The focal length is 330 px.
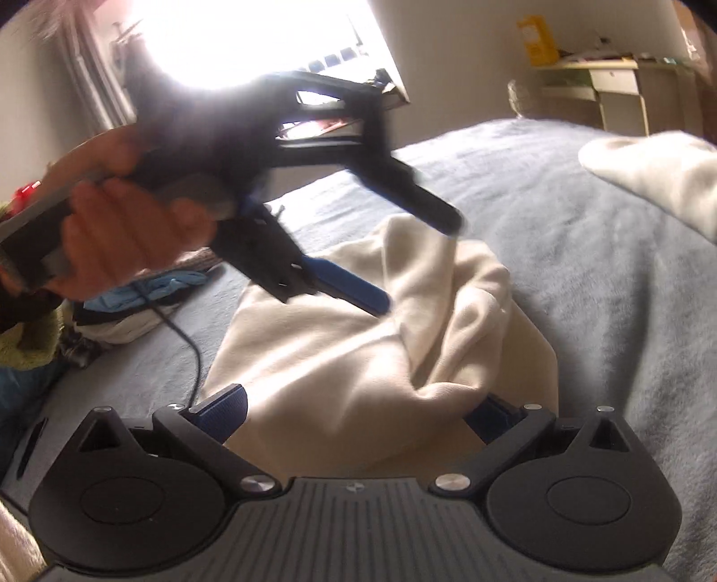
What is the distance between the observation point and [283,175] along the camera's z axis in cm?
173.3

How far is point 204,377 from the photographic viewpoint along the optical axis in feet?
1.19

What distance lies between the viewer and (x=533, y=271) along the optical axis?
28.0cm

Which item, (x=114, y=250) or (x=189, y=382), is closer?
(x=114, y=250)

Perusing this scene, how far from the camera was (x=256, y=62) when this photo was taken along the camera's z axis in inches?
75.70

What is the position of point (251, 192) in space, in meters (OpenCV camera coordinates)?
(-0.058, -0.063, 0.171)

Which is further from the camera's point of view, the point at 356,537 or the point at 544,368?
the point at 544,368

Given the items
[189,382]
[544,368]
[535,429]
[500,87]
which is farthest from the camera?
[500,87]

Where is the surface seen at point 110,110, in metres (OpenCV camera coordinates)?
(-1.426, -1.144, 1.289)

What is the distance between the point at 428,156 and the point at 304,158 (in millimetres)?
741

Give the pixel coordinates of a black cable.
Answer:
(199, 361)

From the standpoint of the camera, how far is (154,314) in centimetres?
59.0

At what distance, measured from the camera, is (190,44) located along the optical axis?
174.5 centimetres

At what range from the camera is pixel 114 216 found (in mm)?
127

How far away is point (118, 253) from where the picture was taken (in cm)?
13.4

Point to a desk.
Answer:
(619, 90)

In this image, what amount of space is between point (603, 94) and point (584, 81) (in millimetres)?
120

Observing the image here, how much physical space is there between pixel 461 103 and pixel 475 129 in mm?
758

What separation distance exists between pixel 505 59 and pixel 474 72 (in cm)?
19.9
